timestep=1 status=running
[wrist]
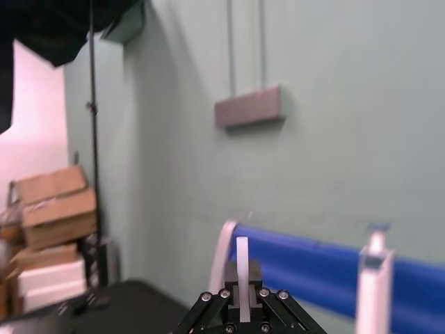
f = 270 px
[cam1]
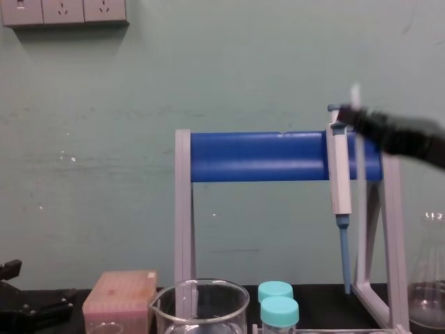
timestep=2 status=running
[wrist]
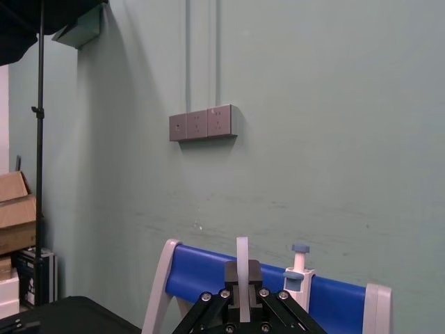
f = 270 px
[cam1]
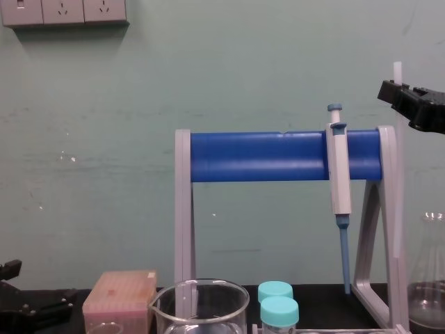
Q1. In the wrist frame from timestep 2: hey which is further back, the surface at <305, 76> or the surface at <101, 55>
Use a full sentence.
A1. In terms of distance to the camera, between the surface at <305, 76> and the surface at <101, 55> the larger belongs to the surface at <101, 55>.

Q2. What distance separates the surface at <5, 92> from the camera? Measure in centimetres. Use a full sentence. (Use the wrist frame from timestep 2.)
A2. The scene depth at the surface at <5, 92> is 218.8 cm.

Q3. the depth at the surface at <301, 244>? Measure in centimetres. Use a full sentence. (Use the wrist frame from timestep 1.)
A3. The image puts the surface at <301, 244> at a depth of 32.6 cm.

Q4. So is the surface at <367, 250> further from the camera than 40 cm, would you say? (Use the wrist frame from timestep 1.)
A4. no

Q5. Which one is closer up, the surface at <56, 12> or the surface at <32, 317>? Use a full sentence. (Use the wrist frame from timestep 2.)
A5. Measured from the camera, the closer of the surface at <56, 12> and the surface at <32, 317> is the surface at <32, 317>.

